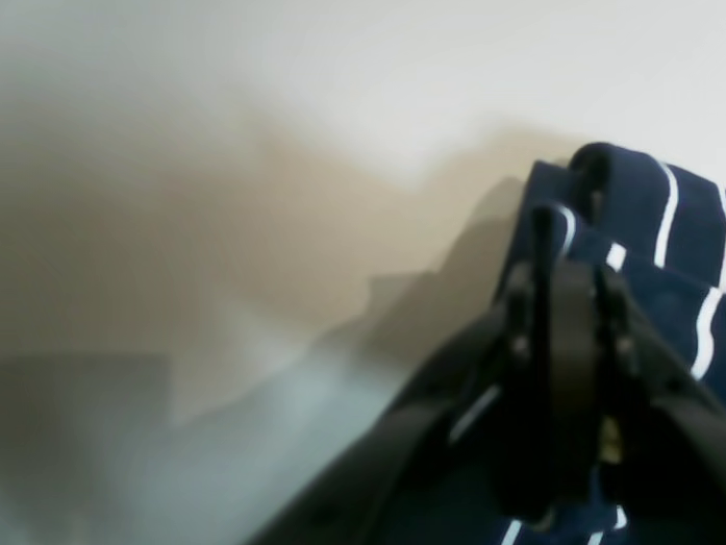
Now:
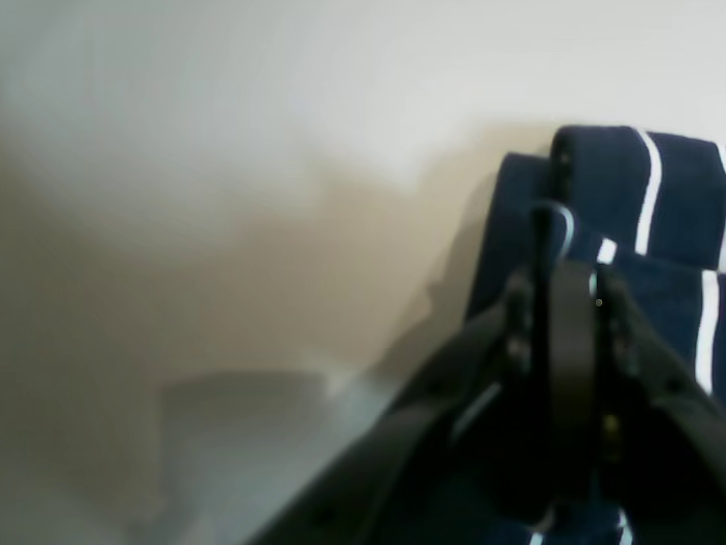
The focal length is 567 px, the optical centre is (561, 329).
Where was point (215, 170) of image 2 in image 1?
[208, 129]
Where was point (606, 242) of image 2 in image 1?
[616, 247]
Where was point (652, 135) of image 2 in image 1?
[667, 165]
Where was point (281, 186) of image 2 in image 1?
[281, 156]
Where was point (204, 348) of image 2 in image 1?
[169, 315]
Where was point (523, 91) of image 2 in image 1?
[540, 104]
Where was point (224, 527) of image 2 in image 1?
[165, 512]
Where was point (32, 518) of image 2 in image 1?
out of view
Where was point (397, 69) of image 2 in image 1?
[419, 61]
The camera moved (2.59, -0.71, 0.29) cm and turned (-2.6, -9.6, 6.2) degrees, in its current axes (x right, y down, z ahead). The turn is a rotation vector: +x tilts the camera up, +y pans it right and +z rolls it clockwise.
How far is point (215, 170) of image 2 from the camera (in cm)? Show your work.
Same point in image 1: (208, 129)
Lens distortion: small
Without the rotation = (208, 129) rotated by (2.6, 9.6, -6.2) degrees = (305, 150)
Disparity in x = 305 - 215 = 90 px
Pixels from centre = 305 - 561 = -256 px
Depth = (focal length * move right - pixels from centre * move ahead) / disparity = (567 * 2.59 - (-256) * 0.29) / 90 = (1468.53 - (-74.24)) / 90 = 1542.77 / 90 = 17.1 cm
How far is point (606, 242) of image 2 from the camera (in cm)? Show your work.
Same point in image 1: (616, 247)
Lens distortion: small
Without the rotation = (616, 247) rotated by (2.6, 9.6, -6.2) degrees = (704, 207)
Disparity in x = 704 - 606 = 98 px
Pixels from centre = 704 - 561 = 143 px
Depth = (focal length * move right - pixels from centre * move ahead) / disparity = (567 * 2.59 - 143 * 0.29) / 98 = (1468.53 - 41.47) / 98 = 1427.06 / 98 = 14.6 cm
